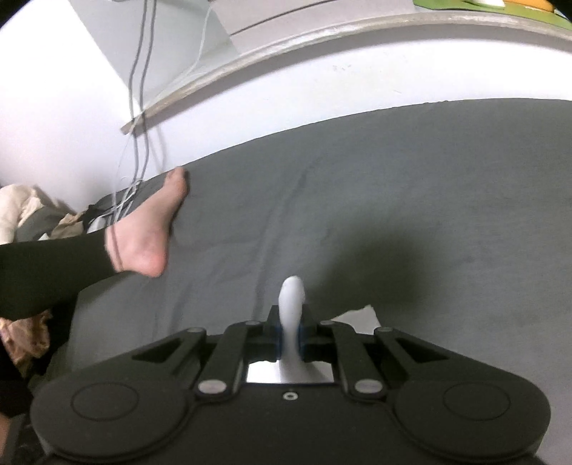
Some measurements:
Seen from the camera, point <122, 111> lies further off than point <147, 322> by about 126 mm.
The direct distance between point <122, 111> and point <387, 244> works out to 566 mm.
The distance from point <299, 35> to point <329, 328> is 371 mm.
